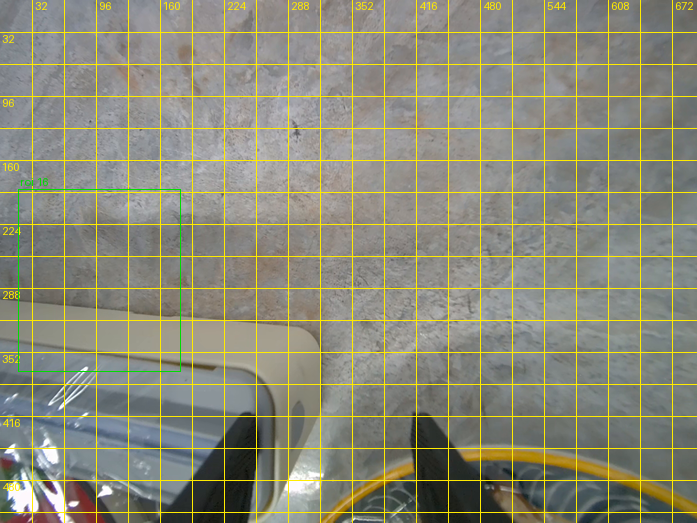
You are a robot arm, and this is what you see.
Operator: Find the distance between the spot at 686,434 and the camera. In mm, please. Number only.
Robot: 128
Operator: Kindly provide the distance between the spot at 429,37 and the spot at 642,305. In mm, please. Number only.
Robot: 150
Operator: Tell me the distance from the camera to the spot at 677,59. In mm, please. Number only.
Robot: 127
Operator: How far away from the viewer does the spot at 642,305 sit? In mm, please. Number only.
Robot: 131
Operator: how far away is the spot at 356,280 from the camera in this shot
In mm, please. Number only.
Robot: 154
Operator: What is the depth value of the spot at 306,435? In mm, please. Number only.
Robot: 133
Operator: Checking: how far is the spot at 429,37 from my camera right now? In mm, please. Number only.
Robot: 145
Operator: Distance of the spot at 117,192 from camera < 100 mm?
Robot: no
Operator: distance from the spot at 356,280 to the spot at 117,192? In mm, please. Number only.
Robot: 167
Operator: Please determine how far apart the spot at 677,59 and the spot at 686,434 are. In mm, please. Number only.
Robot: 148
